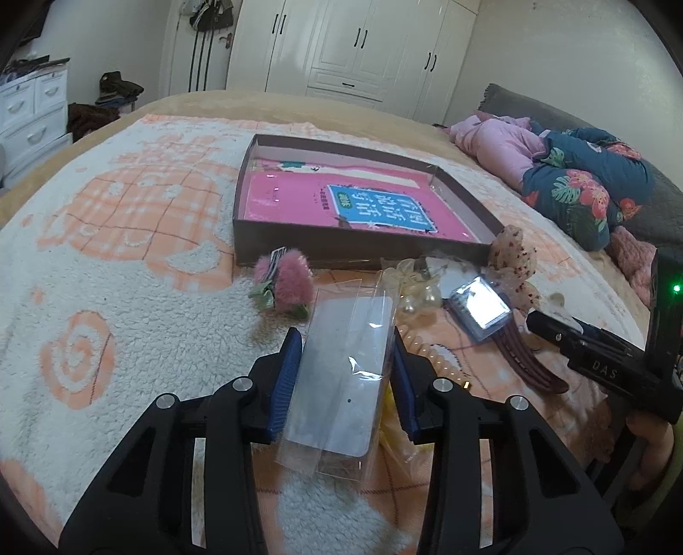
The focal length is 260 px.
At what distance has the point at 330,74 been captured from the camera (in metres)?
1.99

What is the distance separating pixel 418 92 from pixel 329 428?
301.0 centimetres

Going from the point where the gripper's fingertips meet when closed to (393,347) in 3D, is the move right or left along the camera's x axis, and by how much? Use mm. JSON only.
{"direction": "right", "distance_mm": 21}

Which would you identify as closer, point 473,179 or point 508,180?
point 473,179

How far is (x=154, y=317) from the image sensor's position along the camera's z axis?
122 mm

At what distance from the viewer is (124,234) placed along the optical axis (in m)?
0.17

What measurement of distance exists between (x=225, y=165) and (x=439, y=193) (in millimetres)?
324

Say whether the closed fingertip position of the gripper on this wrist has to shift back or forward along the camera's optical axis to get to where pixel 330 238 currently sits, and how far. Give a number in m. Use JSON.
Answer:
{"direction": "forward", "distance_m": 0.048}

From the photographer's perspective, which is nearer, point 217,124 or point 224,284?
point 224,284

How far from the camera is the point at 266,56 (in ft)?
5.72

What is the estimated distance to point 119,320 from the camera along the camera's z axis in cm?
11.1

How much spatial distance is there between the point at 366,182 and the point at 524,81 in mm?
2347

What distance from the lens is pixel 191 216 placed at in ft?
0.67

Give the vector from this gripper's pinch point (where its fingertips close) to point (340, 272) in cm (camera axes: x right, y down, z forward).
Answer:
(0.0, -3.5, 6.9)

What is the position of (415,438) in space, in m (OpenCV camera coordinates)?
(0.021, 0.046, 0.060)

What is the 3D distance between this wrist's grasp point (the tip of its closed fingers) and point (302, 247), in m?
0.08

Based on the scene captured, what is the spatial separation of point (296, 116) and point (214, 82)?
2.52 metres

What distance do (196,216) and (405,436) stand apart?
0.23 m

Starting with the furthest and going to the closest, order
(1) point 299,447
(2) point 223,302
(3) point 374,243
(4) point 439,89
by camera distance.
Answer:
(4) point 439,89
(3) point 374,243
(2) point 223,302
(1) point 299,447

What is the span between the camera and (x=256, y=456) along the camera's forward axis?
0.290 ft

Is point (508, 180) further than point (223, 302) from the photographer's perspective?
Yes

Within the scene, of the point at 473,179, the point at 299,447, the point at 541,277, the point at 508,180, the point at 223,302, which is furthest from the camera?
the point at 508,180

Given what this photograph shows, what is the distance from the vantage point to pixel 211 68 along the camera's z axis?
1.96m

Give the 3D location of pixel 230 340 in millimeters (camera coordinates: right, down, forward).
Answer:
(-59, 36, 129)

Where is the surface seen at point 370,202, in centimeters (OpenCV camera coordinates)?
(3.4, -8.1, 29.6)

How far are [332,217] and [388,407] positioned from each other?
190mm

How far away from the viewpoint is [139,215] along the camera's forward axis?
7.35 inches
